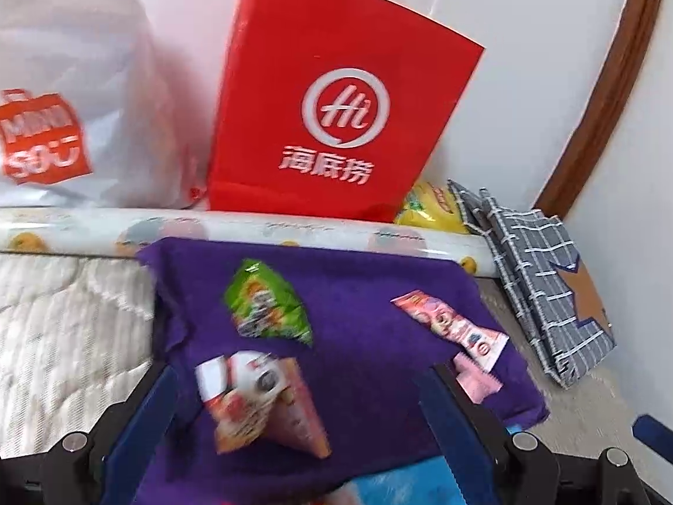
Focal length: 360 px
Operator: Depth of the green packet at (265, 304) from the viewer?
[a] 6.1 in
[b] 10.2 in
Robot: b
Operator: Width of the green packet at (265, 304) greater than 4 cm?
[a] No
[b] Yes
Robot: b
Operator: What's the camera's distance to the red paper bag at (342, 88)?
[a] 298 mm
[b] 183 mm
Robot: a
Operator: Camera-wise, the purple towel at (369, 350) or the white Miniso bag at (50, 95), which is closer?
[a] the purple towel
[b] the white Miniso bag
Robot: b
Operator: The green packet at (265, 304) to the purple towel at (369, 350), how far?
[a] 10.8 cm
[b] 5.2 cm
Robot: a
